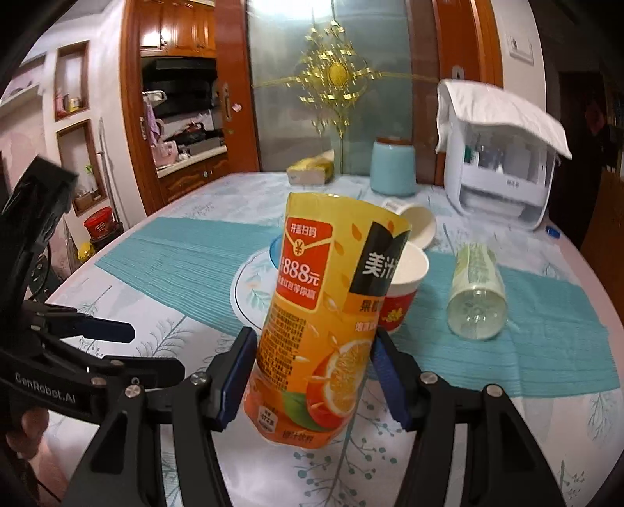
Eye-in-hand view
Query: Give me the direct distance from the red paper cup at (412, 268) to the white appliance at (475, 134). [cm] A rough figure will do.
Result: Around 37 cm, point to point.
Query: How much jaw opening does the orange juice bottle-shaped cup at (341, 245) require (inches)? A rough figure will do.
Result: 2 in wide.
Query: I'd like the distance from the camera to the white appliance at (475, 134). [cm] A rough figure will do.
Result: Roughly 32 cm from the viewpoint.
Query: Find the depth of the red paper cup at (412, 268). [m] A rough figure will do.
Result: That's 0.18 m.
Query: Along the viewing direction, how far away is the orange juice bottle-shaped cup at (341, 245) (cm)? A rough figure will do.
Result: Looks like 9 cm.
